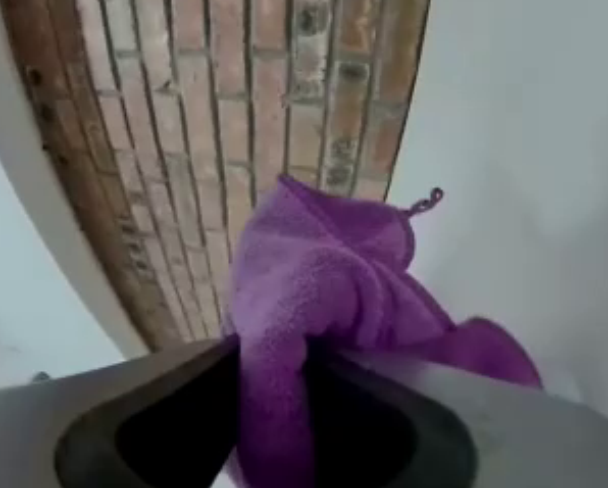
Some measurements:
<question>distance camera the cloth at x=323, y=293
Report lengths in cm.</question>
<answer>10.3 cm</answer>
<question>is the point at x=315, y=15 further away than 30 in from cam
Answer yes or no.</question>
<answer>No</answer>
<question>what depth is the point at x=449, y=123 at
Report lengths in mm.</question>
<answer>294 mm</answer>
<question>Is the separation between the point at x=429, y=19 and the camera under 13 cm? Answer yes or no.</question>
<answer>No</answer>
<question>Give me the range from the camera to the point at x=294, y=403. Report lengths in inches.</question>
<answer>4.0 in</answer>
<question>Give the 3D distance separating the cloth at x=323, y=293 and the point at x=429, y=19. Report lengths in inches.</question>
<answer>15.4 in</answer>
